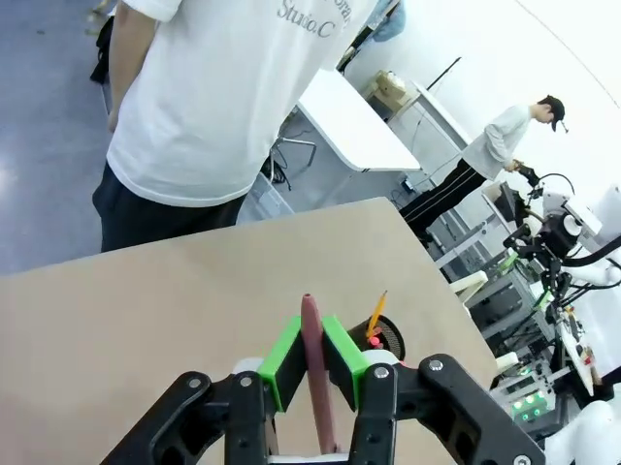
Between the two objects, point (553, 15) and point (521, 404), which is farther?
point (553, 15)

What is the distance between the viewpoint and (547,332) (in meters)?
2.038

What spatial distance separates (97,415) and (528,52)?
4575 mm

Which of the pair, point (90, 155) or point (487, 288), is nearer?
point (90, 155)

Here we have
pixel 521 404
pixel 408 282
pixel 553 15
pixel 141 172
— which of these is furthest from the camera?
pixel 553 15

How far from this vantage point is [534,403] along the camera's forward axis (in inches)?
92.06

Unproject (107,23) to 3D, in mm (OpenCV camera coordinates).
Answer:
(-1019, -1081, 1307)

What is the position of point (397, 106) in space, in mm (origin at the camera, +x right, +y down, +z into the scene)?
(950, -1495, 3646)

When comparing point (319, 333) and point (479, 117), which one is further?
point (479, 117)

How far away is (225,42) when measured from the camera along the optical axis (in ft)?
1.500

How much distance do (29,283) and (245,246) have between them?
1.080ft

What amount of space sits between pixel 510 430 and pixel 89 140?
1.989m

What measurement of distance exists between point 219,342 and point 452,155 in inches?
159.41

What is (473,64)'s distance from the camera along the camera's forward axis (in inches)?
139.65

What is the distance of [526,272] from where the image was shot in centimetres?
229.9

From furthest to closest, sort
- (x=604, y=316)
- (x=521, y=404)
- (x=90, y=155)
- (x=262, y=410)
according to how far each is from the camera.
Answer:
(x=521, y=404) > (x=604, y=316) > (x=90, y=155) > (x=262, y=410)

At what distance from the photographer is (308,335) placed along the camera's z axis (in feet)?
0.463

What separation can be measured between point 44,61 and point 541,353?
13.833ft

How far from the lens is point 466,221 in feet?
13.379

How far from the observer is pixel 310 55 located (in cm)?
56.0

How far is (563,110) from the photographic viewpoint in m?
2.054

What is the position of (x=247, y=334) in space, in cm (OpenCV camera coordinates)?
(-8.7, 12.9, 46.5)

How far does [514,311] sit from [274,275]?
2265mm
